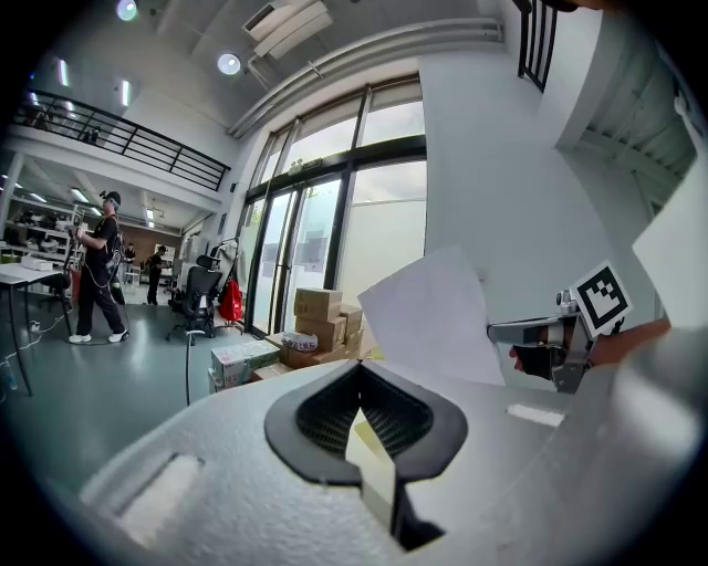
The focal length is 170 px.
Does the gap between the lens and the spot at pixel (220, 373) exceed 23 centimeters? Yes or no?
Yes
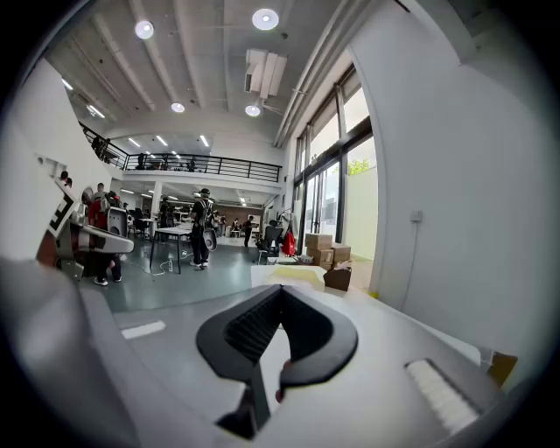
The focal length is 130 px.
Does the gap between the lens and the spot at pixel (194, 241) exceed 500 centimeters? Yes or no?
No
